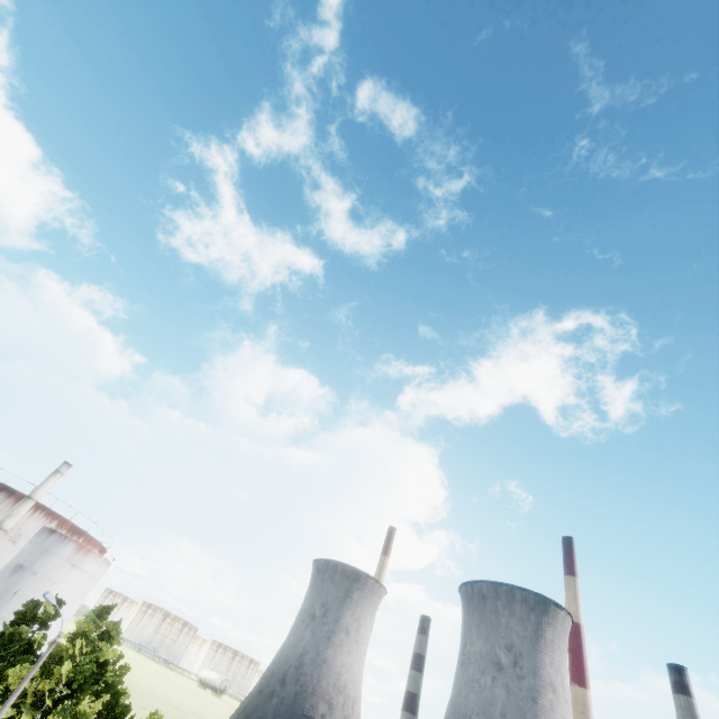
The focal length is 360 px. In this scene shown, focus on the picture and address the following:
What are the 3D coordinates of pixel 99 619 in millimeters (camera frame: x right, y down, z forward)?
(-19295, 19295, 26672)

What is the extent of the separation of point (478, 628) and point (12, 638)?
262ft

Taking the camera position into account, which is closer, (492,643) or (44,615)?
(44,615)

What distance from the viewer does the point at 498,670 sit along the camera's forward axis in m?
69.8

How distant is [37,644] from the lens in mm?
31844

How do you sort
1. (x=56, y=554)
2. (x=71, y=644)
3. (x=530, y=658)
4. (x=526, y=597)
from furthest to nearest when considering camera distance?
(x=526, y=597) > (x=530, y=658) > (x=56, y=554) > (x=71, y=644)

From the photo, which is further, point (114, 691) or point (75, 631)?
point (114, 691)

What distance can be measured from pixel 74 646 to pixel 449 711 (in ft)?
252

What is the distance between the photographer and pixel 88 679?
25.0 meters

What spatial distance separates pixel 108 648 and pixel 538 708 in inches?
3019

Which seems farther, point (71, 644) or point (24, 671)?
point (71, 644)

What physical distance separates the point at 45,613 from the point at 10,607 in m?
31.4

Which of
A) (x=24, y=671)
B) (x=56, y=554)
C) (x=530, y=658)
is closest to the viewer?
(x=24, y=671)

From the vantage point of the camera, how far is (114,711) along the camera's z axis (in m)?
21.2

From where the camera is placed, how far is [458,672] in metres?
75.2

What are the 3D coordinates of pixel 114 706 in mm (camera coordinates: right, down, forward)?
(-14499, 20471, 21234)

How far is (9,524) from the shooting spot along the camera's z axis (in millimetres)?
53344

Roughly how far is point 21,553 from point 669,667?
4461 inches

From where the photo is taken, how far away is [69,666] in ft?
76.9

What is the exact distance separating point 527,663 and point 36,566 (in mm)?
87752

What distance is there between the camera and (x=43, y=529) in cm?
5959

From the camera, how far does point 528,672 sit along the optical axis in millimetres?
68750

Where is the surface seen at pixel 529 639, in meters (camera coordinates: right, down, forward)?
(34.32, 56.53, 72.50)
